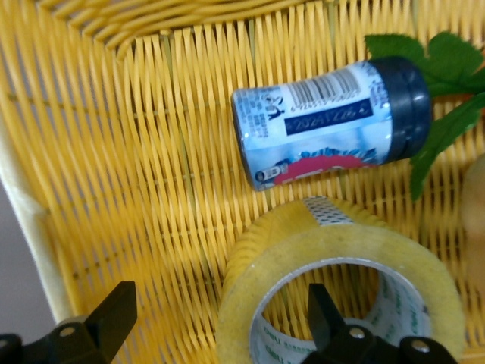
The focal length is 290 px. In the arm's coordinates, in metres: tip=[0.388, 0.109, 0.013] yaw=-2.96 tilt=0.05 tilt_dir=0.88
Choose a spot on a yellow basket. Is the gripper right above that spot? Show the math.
Yellow basket: pixel (126, 186)
Going straight down, the gripper lands at: (225, 290)
Gap right in the image ≈ -0.053 m
Gap up in the image ≈ 0.058 m
Image right, in the arm's axes = (cos(yaw), sin(yaw)) = (cos(-2.96), sin(-2.96)) = (-0.984, -0.181)
Image up, in the arm's axes = (-sin(yaw), cos(yaw)) = (0.181, -0.984)
Move = gap right · image right + gap up · image up = -0.053 · (-0.984, -0.181) + 0.058 · (0.181, -0.984) = (0.063, -0.047) m
New position = tip + move = (0.388, 0.109) + (0.063, -0.047) = (0.451, 0.062) m
Length of the move = √(0.063² + (-0.047)²) = 0.079 m
Lined up (within 0.02 m)? 0.079 ≥ 0.02, so no
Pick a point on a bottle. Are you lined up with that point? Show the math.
Bottle: pixel (361, 115)
Going straight down, the gripper lands at: (225, 290)
Gap right in the image ≈ 0.060 m
Gap up in the image ≈ 0.092 m
Image right, in the arm's axes = (cos(yaw), sin(yaw)) = (cos(-2.96), sin(-2.96)) = (-0.984, -0.181)
Image up, in the arm's axes = (-sin(yaw), cos(yaw)) = (0.181, -0.984)
Move = gap right · image right + gap up · image up = 0.060 · (-0.984, -0.181) + 0.092 · (0.181, -0.984) = (-0.042, -0.101) m
New position = tip + move = (0.388, 0.109) + (-0.042, -0.101) = (0.346, 0.008) m
Length of the move = √((-0.042)² + (-0.101)²) = 0.109 m
Lined up (within 0.02 m)? 0.109 ≥ 0.02, so no
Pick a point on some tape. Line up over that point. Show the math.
Tape: pixel (317, 239)
Going straight down, the gripper lands at: (225, 290)
Gap right in the image ≈ 0.043 m
Gap up in the image ≈ 0.041 m
Image right, in the arm's axes = (cos(yaw), sin(yaw)) = (cos(-2.96), sin(-2.96)) = (-0.984, -0.181)
Image up, in the arm's axes = (-sin(yaw), cos(yaw)) = (0.181, -0.984)
Move = gap right · image right + gap up · image up = 0.043 · (-0.984, -0.181) + 0.041 · (0.181, -0.984) = (-0.035, -0.048) m
New position = tip + move = (0.388, 0.109) + (-0.035, -0.048) = (0.353, 0.061) m
Length of the move = √((-0.035)² + (-0.048)²) = 0.059 m
Lined up before moving (within 0.02 m)? 0.059 ≥ 0.02, so no
